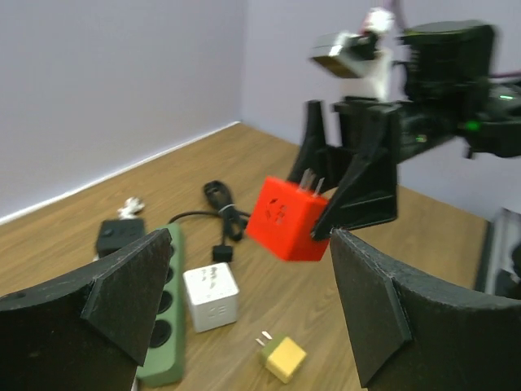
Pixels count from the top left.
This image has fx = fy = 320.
Suppose the photo is turned upside down. Does the white plug near (x=210, y=285) end up nearer the top than the small yellow plug near (x=282, y=356)?
Options: no | yes
no
Measuring in pixels up from the bottom edge of the photo, is the small yellow plug near (x=282, y=356) at a greater height than the white plug near (x=210, y=285)?
Options: yes | no
no
